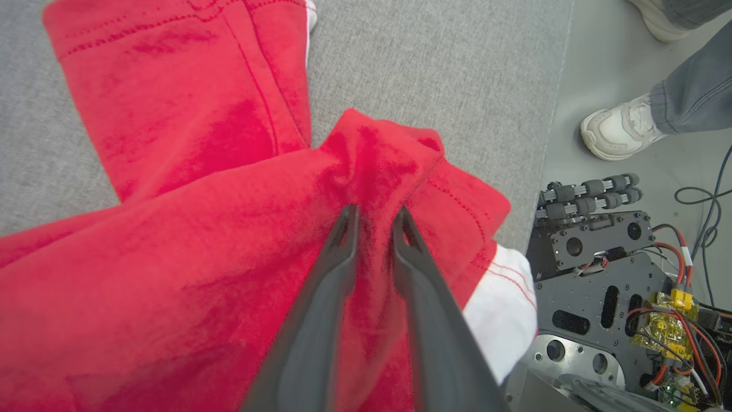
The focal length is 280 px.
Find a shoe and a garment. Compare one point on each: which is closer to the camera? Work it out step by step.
Shoe: at (619, 130), depth: about 50.7 cm
Garment: at (151, 284), depth: about 8.5 cm
Compare the depths: 8.5 < 50.7
Closer: garment
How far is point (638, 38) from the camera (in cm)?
62.9
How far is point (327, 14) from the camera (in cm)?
13.6
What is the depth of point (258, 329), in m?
0.102
